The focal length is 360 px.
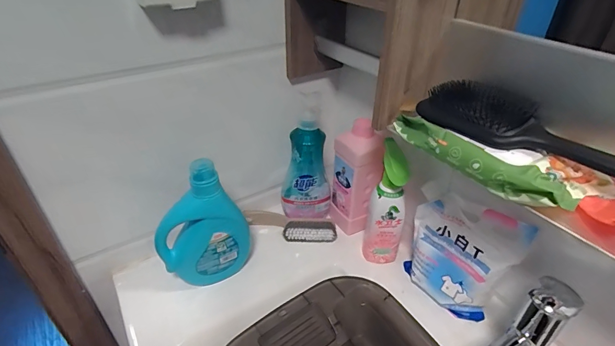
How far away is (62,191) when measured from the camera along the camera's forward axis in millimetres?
565

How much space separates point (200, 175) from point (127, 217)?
0.641ft

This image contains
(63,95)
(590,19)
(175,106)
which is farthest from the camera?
(590,19)

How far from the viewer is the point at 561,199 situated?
0.324 meters

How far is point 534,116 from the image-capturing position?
1.330 feet

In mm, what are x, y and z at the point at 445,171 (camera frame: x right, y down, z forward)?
(222, -2, 578)

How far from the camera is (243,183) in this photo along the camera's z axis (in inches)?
30.23

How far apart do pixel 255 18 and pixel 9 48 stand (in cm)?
32.9

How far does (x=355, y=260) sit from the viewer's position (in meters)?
0.706

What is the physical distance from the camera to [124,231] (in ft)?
2.111

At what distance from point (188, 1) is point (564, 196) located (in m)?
0.480

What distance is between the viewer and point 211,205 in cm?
55.9

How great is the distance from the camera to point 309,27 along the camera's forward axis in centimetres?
64.0

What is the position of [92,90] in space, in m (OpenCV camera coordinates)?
(-0.307, -0.118, 0.511)

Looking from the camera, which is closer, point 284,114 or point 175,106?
point 175,106

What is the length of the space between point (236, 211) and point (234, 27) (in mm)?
293

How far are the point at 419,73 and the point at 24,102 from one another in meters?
0.530

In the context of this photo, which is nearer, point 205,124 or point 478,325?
point 478,325

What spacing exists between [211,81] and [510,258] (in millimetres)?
543

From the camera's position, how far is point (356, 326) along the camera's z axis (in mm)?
664

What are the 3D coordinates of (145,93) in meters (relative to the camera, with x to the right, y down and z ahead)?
(-0.258, -0.127, 0.569)

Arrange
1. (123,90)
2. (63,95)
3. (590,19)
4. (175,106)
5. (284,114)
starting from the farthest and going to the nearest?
(590,19) → (284,114) → (175,106) → (123,90) → (63,95)
